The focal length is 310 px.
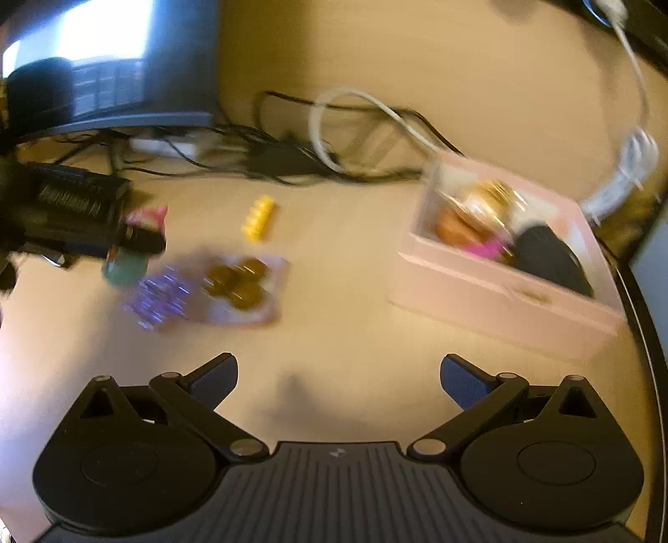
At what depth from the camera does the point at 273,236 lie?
0.987 feet

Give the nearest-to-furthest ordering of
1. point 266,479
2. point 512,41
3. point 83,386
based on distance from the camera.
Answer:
point 266,479 < point 83,386 < point 512,41

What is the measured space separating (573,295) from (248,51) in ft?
1.562

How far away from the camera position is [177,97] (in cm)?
27.5

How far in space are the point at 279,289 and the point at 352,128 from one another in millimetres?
259

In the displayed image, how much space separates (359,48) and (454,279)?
1.005ft

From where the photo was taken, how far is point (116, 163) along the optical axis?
0.386 metres

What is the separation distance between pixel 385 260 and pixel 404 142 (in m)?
0.190

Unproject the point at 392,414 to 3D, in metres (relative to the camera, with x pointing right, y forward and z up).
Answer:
(0.036, 0.188, -0.087)

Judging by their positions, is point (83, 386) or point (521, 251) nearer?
point (83, 386)

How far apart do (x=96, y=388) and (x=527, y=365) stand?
10.77 inches

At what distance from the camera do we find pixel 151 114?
0.297 m

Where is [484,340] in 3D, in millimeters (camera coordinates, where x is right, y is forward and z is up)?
(121, 233, -49)

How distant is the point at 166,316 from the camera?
0.224 meters

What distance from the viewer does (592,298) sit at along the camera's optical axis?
20.3 cm

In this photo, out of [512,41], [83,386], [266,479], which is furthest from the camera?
[512,41]

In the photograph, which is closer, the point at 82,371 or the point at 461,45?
the point at 82,371

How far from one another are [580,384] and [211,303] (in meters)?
0.242

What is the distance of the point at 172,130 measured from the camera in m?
0.421

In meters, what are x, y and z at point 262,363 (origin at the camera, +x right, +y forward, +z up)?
(-0.051, 0.207, -0.057)

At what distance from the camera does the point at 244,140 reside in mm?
446

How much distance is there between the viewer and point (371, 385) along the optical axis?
0.661 ft

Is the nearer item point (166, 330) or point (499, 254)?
point (166, 330)
